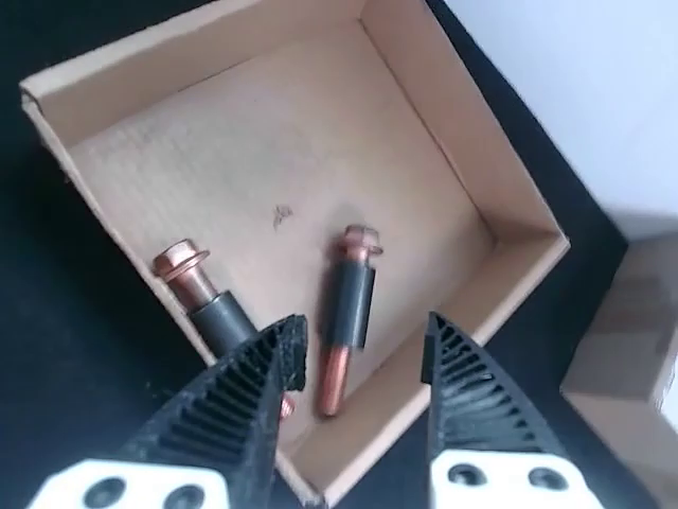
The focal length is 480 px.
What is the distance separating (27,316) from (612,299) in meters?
0.29

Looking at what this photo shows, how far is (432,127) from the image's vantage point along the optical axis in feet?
0.79

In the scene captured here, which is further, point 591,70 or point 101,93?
point 591,70

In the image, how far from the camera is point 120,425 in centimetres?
17.5

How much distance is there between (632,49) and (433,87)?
9.3cm

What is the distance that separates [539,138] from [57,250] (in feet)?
0.83

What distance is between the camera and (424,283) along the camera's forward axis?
230 millimetres

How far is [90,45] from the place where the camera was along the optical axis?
0.19 metres

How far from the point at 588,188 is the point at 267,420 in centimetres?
26.7

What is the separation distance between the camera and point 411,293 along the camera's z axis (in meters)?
0.23

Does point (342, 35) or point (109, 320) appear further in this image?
point (342, 35)

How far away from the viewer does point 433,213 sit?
238 mm

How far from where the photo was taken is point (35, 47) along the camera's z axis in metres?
0.18

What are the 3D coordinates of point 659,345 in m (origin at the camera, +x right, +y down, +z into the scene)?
(0.156, 0.047, 0.232)

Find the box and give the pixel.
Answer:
[254, 159]

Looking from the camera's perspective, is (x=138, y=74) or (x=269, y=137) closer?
(x=138, y=74)

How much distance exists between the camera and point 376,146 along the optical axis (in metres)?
0.23

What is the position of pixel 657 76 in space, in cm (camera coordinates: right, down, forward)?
(15.1, -8.0, 22.5)
